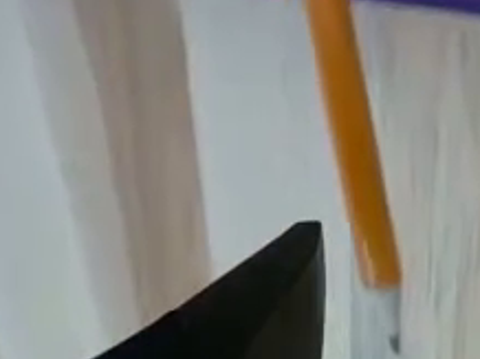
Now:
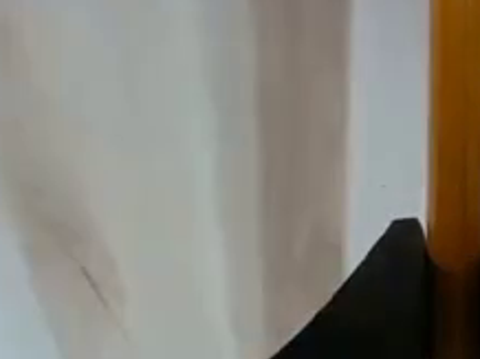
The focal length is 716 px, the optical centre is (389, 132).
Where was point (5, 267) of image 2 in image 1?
out of view
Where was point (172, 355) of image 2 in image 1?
out of view
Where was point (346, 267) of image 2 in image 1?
hidden
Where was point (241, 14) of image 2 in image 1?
[85, 92]
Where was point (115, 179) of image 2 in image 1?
out of view
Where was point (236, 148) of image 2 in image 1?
[99, 221]
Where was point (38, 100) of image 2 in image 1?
out of view
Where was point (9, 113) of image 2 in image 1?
out of view
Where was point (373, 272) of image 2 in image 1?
on the gripper
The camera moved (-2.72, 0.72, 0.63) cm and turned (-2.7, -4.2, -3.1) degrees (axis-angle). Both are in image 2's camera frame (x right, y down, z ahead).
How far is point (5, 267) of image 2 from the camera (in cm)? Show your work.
In image 1: out of view, so can't triangulate
Depth by eye ~ 28.8 cm
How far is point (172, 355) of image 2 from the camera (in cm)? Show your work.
In image 1: out of view, so can't triangulate
Depth by eye ~ 29.5 cm
